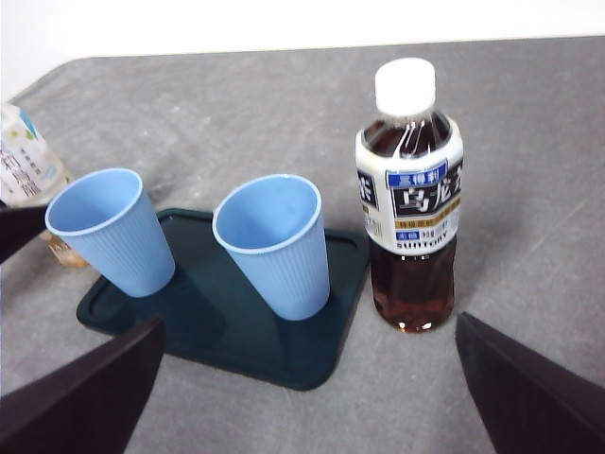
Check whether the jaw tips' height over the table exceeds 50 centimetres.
Nope
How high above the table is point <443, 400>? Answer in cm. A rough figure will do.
0 centimetres
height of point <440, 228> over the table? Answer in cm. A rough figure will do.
12 centimetres
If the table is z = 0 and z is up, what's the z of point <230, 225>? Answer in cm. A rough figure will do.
9 centimetres
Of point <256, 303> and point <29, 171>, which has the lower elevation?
Point <256, 303>
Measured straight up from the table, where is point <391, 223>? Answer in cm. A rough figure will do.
13 centimetres
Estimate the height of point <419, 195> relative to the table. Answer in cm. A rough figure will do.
15 centimetres
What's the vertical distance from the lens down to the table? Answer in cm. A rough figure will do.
31 centimetres
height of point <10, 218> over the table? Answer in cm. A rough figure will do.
11 centimetres
